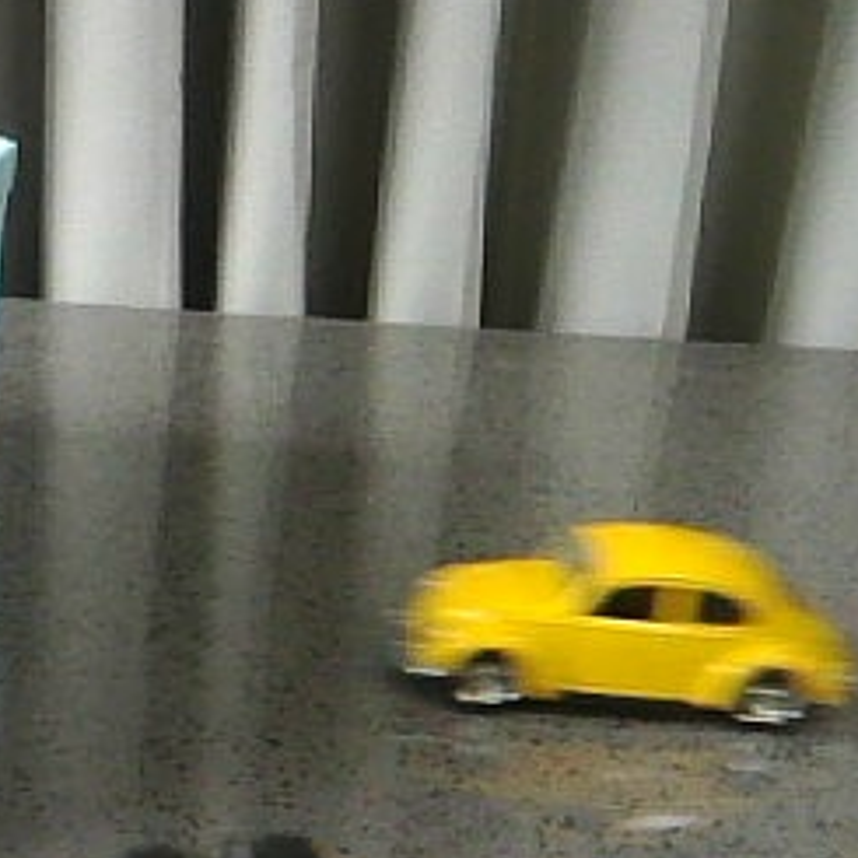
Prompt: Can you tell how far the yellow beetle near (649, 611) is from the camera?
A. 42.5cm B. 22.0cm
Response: A. 42.5cm

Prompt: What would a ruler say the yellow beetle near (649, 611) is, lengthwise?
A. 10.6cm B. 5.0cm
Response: A. 10.6cm

